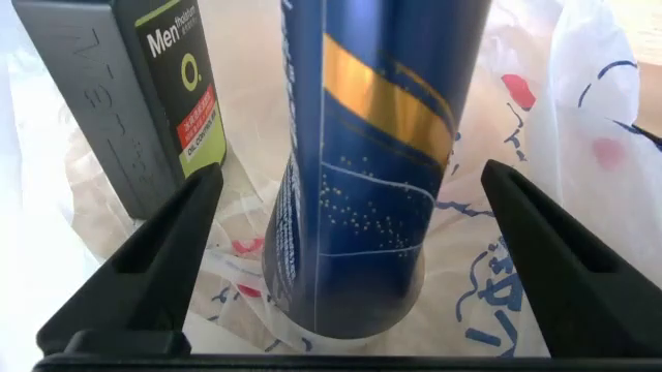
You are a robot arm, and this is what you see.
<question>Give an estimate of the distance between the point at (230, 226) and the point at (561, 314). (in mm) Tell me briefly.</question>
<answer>Straight line: 127 mm.</answer>
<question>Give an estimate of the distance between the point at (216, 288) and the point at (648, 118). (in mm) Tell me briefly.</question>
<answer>Straight line: 316 mm.</answer>
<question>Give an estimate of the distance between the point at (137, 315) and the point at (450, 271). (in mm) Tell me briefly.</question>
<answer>Straight line: 117 mm.</answer>
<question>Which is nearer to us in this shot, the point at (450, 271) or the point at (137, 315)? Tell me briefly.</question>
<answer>I'd say the point at (137, 315).</answer>
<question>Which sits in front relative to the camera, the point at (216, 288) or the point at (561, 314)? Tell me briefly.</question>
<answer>The point at (561, 314).</answer>
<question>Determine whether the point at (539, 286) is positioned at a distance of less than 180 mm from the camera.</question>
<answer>yes</answer>
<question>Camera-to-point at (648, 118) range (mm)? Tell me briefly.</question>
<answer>About 246 mm.</answer>
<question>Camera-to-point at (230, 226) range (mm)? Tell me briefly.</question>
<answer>About 156 mm from the camera.</answer>
